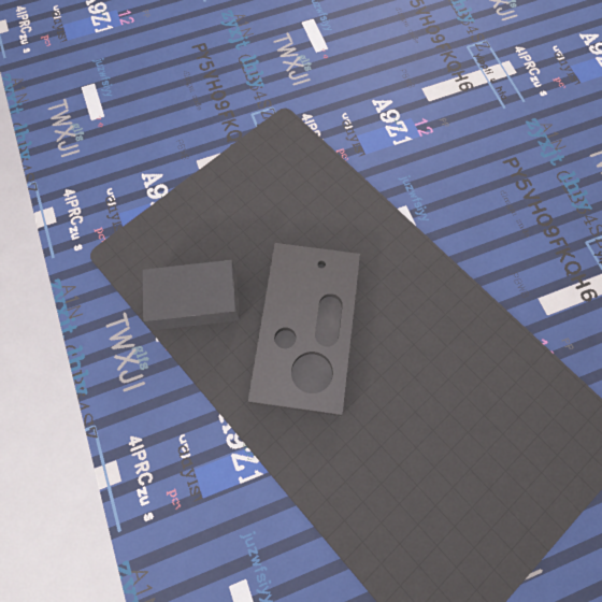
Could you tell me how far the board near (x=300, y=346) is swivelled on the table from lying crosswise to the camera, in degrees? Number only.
82

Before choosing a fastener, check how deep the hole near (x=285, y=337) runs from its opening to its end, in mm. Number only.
14

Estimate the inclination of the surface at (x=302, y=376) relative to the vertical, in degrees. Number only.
90

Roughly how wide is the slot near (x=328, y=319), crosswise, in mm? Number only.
25

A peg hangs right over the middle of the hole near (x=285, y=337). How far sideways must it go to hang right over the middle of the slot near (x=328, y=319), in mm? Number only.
49

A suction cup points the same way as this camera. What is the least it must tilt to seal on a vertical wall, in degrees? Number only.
73

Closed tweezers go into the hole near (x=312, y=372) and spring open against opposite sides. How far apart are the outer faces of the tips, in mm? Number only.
42

